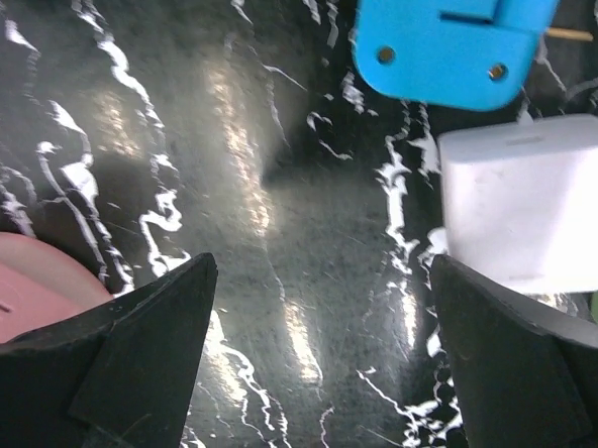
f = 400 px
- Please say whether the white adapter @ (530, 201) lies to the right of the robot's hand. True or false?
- True
